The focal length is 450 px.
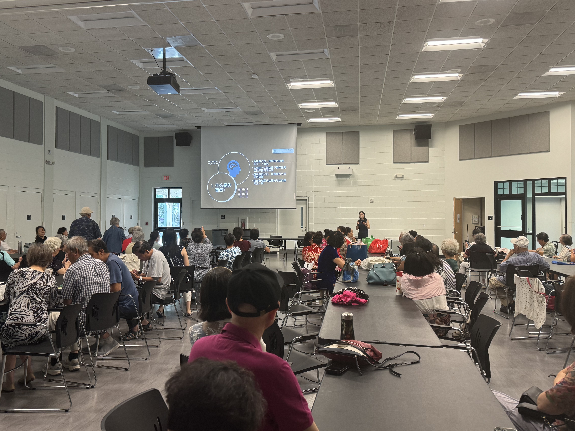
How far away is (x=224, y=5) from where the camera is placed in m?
5.98

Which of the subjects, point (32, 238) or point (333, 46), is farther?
point (32, 238)

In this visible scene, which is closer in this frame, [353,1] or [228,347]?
[228,347]

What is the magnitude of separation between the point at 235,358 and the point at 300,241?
39.3ft

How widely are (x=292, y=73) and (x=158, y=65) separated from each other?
2.63 metres

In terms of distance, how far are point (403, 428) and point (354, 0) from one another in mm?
5554

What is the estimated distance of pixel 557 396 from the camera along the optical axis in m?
1.96

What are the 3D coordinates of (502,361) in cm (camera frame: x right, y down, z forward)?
(219, 149, 475)

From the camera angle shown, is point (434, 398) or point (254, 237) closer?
point (434, 398)

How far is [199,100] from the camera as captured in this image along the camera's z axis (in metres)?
11.1

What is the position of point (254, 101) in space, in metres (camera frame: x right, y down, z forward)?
(-0.86, -2.90, 11.32)

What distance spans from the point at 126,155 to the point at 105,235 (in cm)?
652

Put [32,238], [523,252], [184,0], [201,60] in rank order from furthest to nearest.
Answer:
[32,238] > [201,60] > [523,252] > [184,0]

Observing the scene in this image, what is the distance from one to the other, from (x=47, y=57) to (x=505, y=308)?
8.95 metres

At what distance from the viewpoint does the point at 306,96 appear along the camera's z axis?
35.6 feet

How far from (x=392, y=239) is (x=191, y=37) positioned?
9.69 meters

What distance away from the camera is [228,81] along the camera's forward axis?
9.58m

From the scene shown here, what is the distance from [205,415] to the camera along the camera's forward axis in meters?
0.92

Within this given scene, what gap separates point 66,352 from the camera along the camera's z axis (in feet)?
15.8

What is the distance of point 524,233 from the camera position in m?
12.4

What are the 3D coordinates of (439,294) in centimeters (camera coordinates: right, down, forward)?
(132, 69, 401)

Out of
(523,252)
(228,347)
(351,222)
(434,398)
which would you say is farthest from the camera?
(351,222)

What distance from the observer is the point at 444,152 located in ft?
47.5
